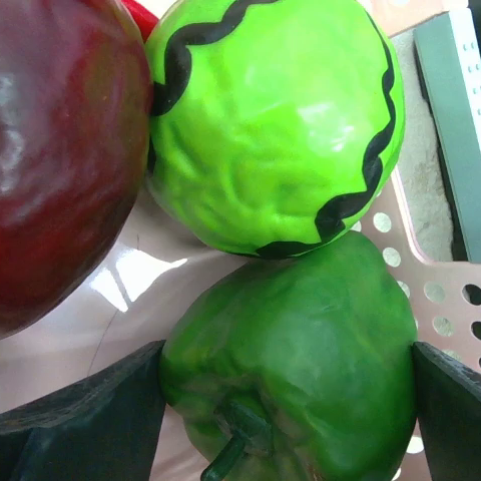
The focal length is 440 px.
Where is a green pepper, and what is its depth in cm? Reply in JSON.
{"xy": [288, 371], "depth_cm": 10.3}
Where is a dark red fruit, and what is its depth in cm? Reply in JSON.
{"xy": [7, 82], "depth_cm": 6.5}
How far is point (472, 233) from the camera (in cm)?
14.3
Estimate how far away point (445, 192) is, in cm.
14.8
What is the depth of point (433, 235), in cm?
15.9
